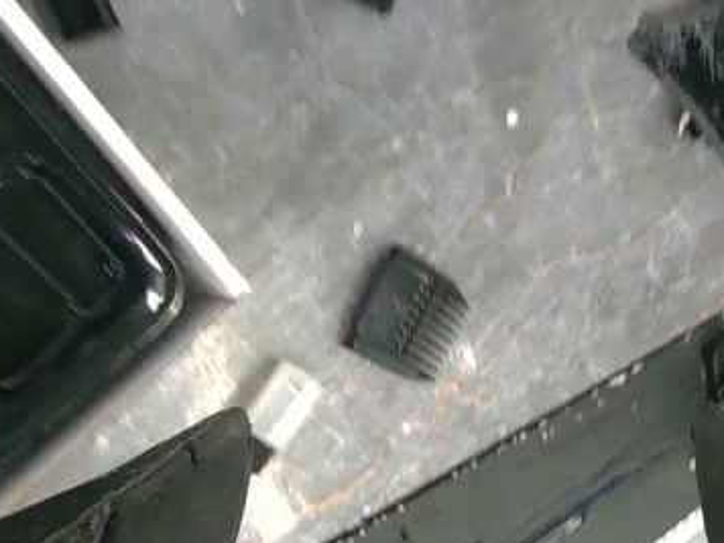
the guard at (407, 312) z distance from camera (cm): 34.7
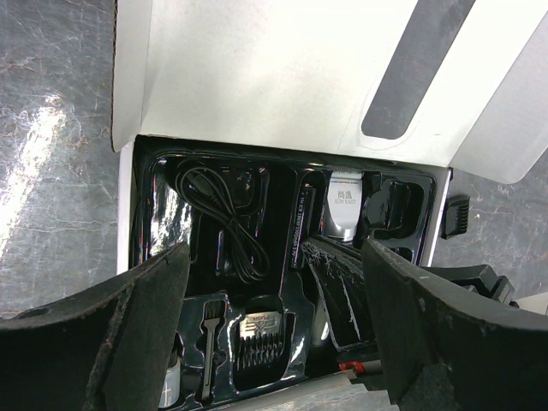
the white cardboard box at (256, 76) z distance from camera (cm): 18.3
